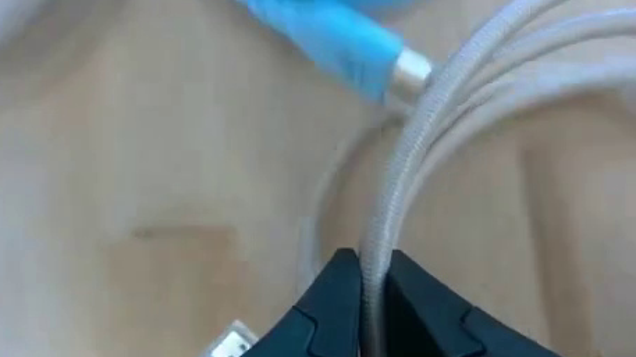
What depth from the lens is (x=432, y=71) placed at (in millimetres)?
120

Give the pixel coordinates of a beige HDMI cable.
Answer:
[476,103]

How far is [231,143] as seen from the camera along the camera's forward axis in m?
0.15

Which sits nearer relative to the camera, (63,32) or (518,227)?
(518,227)

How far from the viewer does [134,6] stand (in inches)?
6.42

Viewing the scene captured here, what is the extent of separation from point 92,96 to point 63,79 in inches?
0.50

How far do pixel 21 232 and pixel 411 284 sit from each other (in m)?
0.14

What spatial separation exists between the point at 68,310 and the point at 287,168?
0.278 ft

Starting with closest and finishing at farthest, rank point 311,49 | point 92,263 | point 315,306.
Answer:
point 315,306 < point 311,49 < point 92,263

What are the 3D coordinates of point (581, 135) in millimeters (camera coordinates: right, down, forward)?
(82, -13, 138)

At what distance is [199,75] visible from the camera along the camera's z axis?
6.14 inches

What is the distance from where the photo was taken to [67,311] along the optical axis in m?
0.15

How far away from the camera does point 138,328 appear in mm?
144

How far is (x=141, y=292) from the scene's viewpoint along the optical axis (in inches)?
5.73

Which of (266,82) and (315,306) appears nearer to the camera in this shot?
(315,306)

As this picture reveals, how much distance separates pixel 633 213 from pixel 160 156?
0.15m

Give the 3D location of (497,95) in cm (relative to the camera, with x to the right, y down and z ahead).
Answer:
(5.7, -2.7, 14.3)

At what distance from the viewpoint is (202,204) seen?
0.15m
